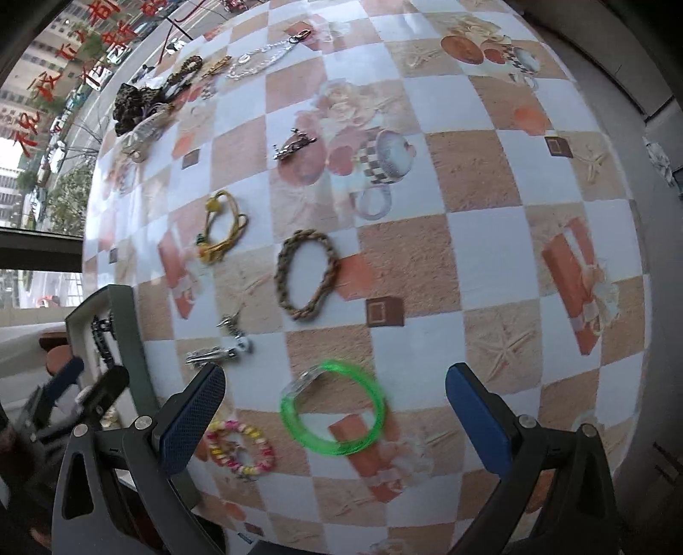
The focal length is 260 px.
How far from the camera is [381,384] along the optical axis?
17.3cm

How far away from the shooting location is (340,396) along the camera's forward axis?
0.181m

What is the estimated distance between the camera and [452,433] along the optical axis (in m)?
0.158

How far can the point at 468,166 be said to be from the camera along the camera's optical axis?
156mm

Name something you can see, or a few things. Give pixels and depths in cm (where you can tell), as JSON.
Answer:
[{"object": "braided band", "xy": [307, 275]}, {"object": "bangle", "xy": [333, 407]}, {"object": "barrette", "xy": [211, 355], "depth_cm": 20.7}, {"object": "bead bracelet", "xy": [239, 447]}]

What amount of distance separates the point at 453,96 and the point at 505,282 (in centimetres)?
15.7

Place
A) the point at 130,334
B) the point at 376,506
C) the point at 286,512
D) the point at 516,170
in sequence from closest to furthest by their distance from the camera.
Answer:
the point at 516,170
the point at 376,506
the point at 286,512
the point at 130,334

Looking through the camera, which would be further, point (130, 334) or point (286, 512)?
point (130, 334)

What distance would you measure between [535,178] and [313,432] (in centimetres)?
26.3

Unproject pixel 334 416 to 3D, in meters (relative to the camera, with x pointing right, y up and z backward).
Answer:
(0.000, -0.094, -0.182)

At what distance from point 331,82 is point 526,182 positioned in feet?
0.613

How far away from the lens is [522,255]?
0.147 meters

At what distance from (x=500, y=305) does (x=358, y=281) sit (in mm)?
100

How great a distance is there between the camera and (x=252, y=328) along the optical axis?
0.200m

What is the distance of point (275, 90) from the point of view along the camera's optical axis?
19.9 cm

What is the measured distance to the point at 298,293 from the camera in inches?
7.46

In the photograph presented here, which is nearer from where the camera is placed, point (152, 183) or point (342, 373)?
point (342, 373)

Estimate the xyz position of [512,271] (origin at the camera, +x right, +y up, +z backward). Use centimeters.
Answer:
(12.2, 1.4, -14.9)
